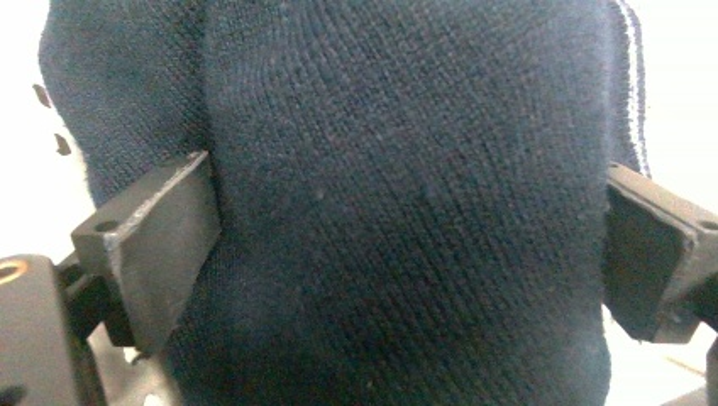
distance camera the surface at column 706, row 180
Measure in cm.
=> 17.3 cm
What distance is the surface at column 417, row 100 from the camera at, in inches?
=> 2.7 in
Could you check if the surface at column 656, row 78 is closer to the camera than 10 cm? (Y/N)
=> N
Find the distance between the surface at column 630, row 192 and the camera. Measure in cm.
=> 7.2 cm
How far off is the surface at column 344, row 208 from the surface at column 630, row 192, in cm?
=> 5.7 cm
